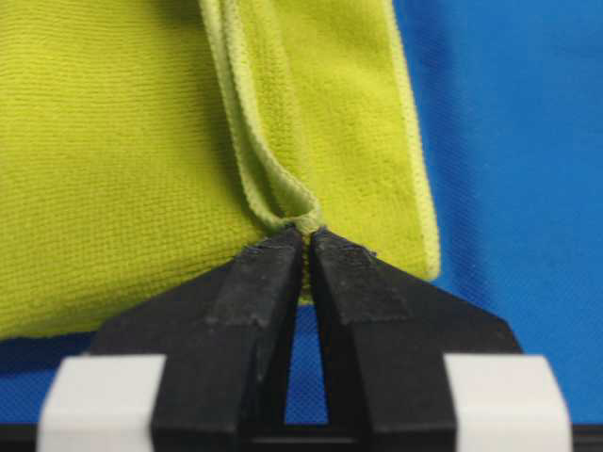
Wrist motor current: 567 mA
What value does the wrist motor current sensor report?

The wrist motor current sensor reports 567 mA.

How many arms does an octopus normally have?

An octopus normally has eight arms.

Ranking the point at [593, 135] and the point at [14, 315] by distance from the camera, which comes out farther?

Farther: the point at [593, 135]

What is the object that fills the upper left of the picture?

A yellow-green cloth

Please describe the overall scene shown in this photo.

A yellow-green cloth with stitched edges lies partly folded on a blue surface. Two black gripper fingers with white sections extend from the bottom of the picture, and their tips meet at a fold of the cloth.

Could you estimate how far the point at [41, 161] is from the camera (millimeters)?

181 millimetres.

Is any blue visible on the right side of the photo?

Yes, the surface on the right side of the photo is blue.

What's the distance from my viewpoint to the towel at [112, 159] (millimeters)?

The camera is 181 millimetres from the towel at [112, 159].

